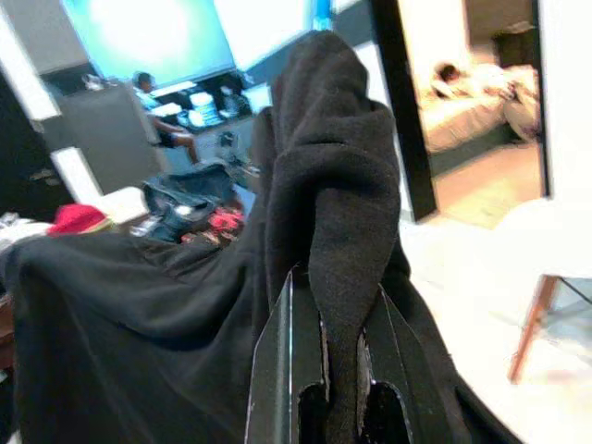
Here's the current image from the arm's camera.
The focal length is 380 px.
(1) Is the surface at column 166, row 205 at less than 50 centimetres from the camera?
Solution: No.
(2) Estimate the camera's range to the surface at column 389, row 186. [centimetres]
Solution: 9.1 centimetres.
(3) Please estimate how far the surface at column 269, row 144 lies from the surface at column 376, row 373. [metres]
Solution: 0.097 metres.
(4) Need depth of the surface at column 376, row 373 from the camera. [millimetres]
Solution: 66 millimetres.
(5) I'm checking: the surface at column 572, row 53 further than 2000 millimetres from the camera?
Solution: No.
